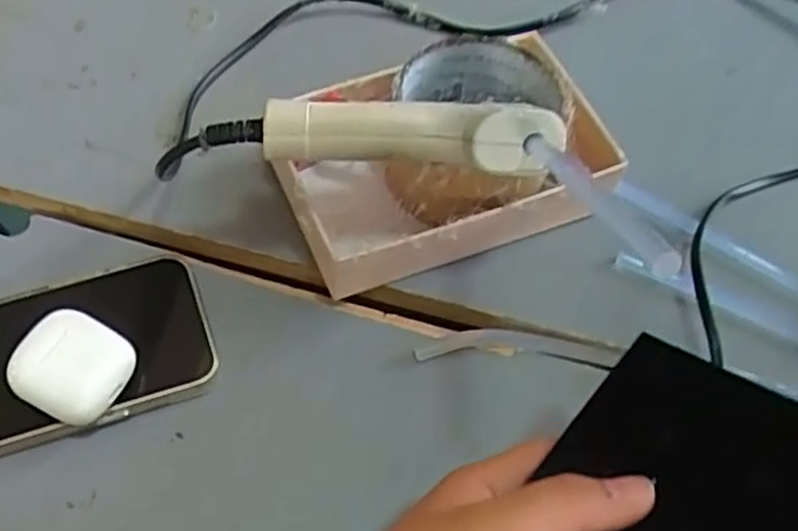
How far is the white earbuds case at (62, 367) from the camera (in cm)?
33.6
